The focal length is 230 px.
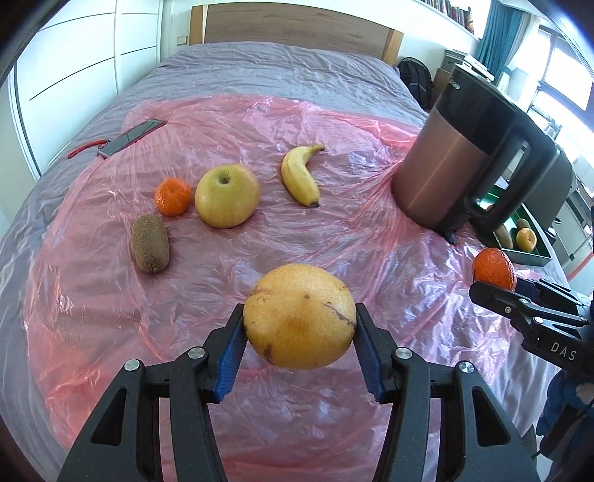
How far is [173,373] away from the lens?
6.1 cm

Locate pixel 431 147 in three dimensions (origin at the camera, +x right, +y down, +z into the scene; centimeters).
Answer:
(17.5, -13.6, 23.9)

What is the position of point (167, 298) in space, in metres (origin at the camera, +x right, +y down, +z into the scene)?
(-0.117, 0.043, 0.180)

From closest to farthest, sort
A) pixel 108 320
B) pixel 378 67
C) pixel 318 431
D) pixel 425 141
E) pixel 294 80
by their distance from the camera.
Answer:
pixel 318 431 < pixel 108 320 < pixel 425 141 < pixel 294 80 < pixel 378 67

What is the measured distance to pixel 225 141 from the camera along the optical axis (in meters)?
0.306

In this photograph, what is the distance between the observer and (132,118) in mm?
374

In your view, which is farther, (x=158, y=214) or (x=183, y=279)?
(x=158, y=214)

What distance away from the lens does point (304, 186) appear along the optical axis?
0.260 meters

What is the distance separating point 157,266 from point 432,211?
348mm

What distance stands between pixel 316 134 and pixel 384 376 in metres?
0.383

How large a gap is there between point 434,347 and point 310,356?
15.7 cm

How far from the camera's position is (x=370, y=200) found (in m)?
0.294

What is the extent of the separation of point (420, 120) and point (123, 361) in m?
0.958

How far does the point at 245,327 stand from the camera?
0.096 m

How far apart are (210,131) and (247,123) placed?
65 mm

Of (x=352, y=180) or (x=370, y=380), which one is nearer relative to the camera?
(x=370, y=380)

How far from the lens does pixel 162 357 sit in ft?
0.466

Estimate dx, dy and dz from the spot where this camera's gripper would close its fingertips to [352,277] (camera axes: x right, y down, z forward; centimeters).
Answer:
(5.3, -0.9, 8.3)

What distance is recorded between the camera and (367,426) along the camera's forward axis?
12.7 cm

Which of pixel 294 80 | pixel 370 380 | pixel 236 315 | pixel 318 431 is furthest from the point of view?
pixel 294 80

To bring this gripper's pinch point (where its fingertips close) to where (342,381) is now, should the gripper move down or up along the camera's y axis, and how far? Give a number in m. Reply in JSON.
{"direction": "down", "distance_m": 0.065}

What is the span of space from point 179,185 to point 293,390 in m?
0.236

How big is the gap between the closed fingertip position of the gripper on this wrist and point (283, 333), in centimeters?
4.7

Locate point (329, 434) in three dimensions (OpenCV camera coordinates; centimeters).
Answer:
(2.3, 13.2, 12.4)

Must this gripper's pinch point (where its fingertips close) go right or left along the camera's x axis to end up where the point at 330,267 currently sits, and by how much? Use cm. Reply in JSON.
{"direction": "right", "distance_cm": 3.1}

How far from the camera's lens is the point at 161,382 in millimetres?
60

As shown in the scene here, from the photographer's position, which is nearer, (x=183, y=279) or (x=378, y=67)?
(x=183, y=279)
